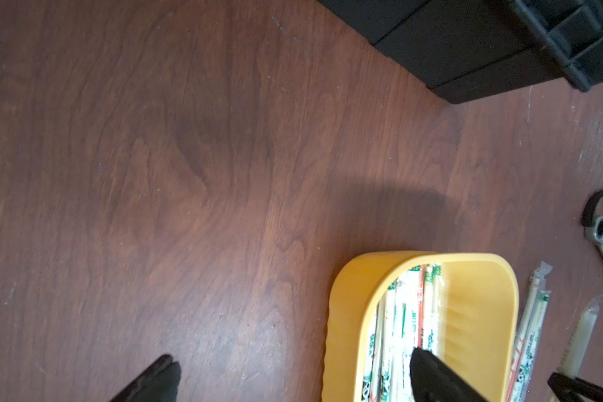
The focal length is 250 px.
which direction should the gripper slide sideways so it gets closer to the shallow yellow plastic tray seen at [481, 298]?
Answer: right
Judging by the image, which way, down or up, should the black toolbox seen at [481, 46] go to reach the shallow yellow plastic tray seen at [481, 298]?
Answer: down
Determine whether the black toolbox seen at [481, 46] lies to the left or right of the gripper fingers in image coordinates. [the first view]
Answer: right
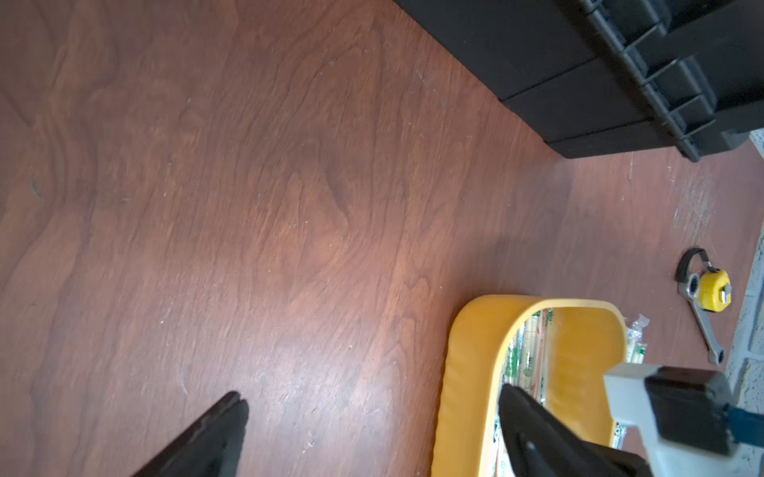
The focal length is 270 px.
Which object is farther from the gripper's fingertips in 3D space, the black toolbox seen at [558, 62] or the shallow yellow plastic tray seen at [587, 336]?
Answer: shallow yellow plastic tray
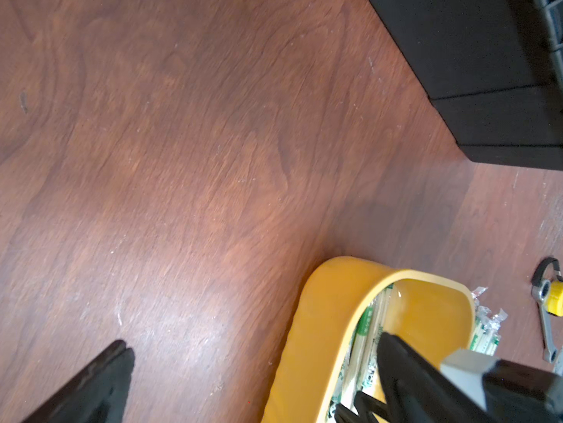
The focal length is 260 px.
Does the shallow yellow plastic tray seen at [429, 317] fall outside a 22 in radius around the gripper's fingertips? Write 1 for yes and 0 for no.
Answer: 0
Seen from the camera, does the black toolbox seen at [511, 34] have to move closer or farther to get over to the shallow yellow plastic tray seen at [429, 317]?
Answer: farther
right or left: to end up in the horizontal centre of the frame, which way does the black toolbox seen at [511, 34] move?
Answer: left
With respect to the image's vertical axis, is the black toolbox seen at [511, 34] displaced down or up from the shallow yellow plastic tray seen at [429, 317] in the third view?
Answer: up
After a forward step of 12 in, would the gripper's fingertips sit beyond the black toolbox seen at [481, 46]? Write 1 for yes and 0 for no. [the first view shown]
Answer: 1
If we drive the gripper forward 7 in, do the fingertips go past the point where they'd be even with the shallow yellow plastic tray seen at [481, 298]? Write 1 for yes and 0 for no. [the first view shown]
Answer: 1
